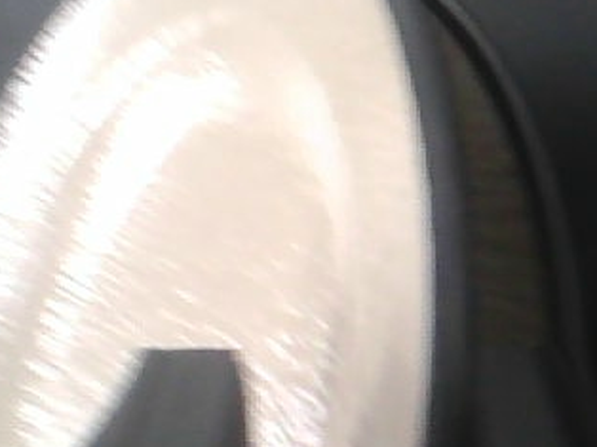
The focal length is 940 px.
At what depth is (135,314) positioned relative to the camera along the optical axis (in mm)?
229

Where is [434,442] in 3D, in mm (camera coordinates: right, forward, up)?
(15, 102, -23)

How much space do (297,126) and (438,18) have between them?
4.3 centimetres

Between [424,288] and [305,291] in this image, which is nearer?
[424,288]

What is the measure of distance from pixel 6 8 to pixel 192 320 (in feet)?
1.11

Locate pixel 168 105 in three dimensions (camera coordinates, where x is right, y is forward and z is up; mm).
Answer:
(-31, 228, 28)

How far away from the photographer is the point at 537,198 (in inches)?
6.87

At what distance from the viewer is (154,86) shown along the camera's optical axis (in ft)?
0.76

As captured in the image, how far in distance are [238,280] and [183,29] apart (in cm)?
6.2

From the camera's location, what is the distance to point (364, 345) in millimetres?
136

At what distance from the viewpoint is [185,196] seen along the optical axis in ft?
0.73

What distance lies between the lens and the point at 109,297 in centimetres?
23.9

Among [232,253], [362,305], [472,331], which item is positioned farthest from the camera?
[232,253]

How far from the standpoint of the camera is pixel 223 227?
20.9 centimetres

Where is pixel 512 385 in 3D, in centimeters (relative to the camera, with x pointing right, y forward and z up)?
(2.2, 9.7, -1.7)

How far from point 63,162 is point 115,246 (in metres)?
0.03

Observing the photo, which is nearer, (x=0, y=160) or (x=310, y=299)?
(x=310, y=299)

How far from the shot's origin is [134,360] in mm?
223

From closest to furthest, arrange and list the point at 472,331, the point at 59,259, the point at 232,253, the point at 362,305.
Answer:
the point at 472,331
the point at 362,305
the point at 232,253
the point at 59,259

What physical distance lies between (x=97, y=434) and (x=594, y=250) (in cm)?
13.7

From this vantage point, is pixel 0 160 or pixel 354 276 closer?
pixel 354 276

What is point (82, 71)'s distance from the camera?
250 mm
